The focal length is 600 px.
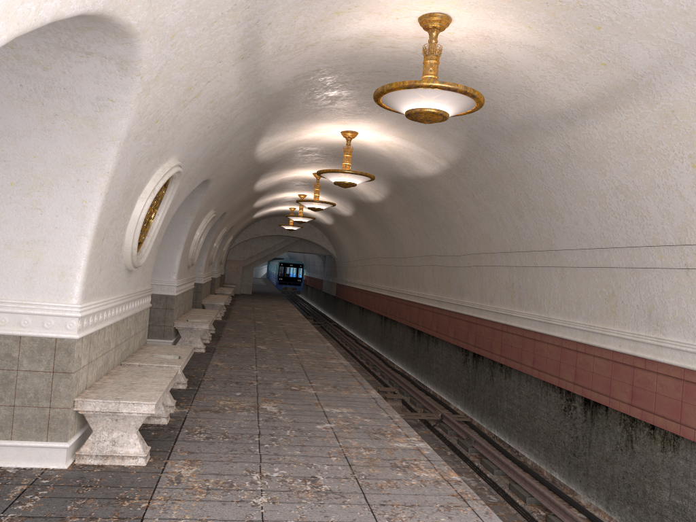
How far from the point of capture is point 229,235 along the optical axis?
73.5ft

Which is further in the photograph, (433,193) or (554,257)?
(433,193)

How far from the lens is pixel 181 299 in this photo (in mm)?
11393

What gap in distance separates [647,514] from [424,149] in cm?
611

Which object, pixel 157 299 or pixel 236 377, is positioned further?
pixel 157 299

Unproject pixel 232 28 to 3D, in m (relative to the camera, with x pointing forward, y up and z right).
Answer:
(4.38, 1.69, -0.84)

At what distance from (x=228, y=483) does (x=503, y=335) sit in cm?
678

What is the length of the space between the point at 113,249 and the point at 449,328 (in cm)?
893

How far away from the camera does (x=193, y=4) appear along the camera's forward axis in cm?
359

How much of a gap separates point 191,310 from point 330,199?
769 centimetres

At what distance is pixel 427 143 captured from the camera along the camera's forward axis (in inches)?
380

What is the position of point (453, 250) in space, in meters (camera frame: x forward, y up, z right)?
(12.54, 0.22, 2.20)

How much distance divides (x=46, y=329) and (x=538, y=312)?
6878 mm

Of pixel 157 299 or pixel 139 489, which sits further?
pixel 157 299

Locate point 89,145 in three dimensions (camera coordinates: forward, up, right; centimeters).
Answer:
(425, 82, -182)

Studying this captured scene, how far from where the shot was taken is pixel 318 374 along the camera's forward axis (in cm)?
943

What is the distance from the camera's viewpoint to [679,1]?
4.20 metres

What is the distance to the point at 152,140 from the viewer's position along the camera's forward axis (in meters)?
4.97

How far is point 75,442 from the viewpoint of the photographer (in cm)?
475

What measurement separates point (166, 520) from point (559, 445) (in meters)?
6.23

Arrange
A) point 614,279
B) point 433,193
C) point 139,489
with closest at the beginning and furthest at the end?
point 139,489
point 614,279
point 433,193

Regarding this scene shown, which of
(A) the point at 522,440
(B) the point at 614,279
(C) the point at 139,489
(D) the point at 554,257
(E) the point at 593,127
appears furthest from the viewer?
(A) the point at 522,440

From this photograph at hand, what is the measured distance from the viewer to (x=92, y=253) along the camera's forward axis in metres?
4.68
